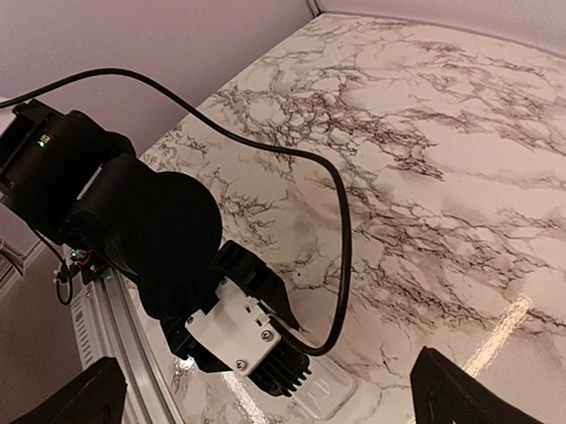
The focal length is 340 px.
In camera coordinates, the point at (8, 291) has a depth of 637 mm.
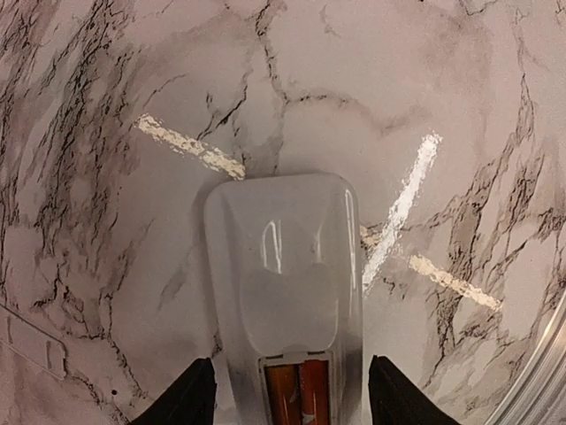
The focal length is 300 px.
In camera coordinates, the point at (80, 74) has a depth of 95 mm.
